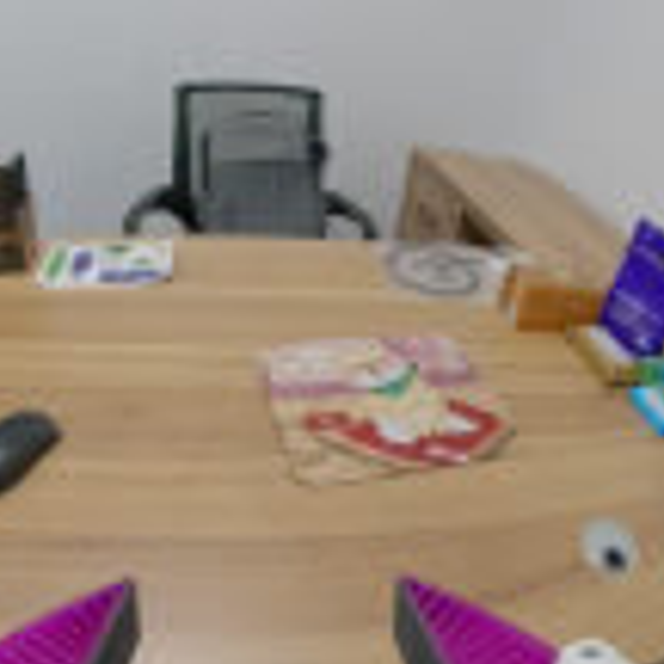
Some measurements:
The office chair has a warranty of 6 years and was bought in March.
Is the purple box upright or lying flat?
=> The purple box is standing upright, leaning slightly.
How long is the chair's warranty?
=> The chair's warranty is 6 years.
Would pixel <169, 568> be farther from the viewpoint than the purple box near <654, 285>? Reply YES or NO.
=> NO
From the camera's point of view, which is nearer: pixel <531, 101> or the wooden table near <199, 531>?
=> Weighing pixel <531, 101> against the wooden table near <199, 531> for camera distance, the nearer is the wooden table near <199, 531>.
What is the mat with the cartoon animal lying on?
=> It is lying on the wooden desk.
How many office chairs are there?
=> There is one office chair.
